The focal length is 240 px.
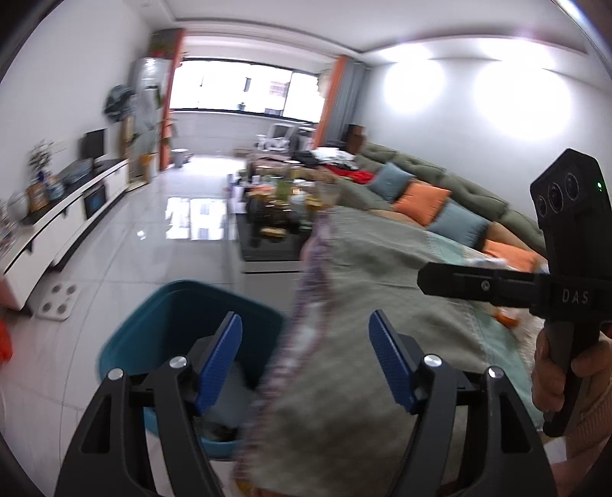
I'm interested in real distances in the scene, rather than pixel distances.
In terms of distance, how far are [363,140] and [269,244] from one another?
10.050 ft

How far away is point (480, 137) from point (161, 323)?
102.88 inches

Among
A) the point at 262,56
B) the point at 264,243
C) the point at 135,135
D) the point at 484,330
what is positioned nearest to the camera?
the point at 484,330

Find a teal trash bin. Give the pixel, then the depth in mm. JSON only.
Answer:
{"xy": [184, 317], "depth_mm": 290}

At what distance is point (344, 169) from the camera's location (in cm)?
281.8

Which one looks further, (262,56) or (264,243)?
(262,56)

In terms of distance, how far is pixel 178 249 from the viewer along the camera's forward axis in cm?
146.0

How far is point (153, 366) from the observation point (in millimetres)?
247

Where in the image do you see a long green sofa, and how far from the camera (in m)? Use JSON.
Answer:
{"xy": [474, 191], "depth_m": 1.581}

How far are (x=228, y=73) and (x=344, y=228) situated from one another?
4.97 meters

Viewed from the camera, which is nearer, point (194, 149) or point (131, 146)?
point (131, 146)

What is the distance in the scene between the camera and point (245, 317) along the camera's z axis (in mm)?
292

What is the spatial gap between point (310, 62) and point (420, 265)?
16.676ft

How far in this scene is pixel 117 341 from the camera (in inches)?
7.10

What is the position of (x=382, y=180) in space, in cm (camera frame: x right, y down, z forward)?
(77.8, -76.0, 225.2)

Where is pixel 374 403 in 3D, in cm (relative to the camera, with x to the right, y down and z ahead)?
(4.9, 10.7, 14.1)

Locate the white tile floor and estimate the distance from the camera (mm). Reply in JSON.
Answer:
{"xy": [153, 237], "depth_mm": 1505}

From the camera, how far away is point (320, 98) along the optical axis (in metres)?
4.24

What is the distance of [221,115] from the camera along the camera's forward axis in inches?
151.32

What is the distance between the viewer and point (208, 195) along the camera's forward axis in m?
2.40
